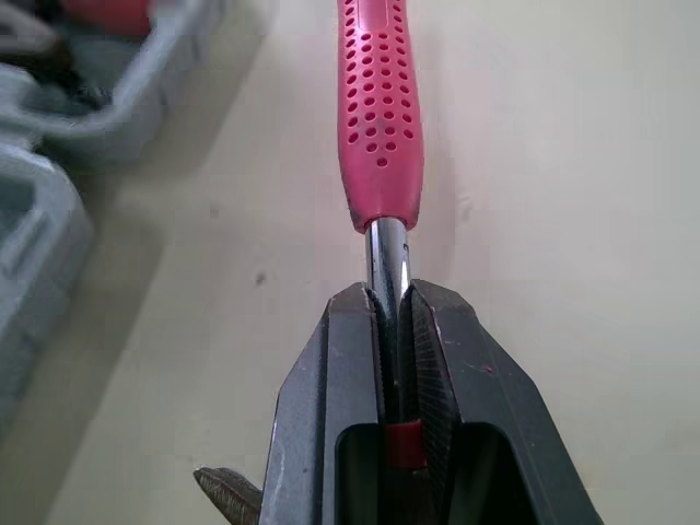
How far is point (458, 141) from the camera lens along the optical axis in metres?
0.133

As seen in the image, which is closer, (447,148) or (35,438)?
(35,438)

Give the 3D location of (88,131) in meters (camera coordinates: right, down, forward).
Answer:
(-0.065, -0.034, 0.108)

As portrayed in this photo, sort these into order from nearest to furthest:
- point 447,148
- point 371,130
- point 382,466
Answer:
point 382,466 < point 371,130 < point 447,148

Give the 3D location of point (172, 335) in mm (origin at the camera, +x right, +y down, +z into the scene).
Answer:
(-42, 16, 104)

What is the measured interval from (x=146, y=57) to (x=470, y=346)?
11.7 cm

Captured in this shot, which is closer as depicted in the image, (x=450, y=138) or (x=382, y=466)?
(x=382, y=466)

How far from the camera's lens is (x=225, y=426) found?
3.80 inches

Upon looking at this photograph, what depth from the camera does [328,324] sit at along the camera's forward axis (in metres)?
0.076

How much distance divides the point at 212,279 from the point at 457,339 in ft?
0.218

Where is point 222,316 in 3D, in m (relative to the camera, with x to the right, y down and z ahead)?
(-0.031, 0.012, 0.107)

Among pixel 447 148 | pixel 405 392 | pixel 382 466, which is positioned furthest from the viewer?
pixel 447 148

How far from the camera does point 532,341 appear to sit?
109 mm

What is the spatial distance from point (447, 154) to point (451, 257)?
35 mm

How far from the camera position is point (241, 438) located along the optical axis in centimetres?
9.6

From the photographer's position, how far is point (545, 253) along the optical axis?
0.392 feet

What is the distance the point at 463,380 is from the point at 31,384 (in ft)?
0.307

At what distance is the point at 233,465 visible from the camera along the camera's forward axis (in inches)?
3.68

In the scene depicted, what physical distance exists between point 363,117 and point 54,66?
8.9 centimetres

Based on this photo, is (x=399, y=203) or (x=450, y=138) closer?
(x=399, y=203)

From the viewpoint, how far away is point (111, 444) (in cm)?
9.3

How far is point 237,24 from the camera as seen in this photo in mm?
143

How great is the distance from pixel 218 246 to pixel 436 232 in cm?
5.9
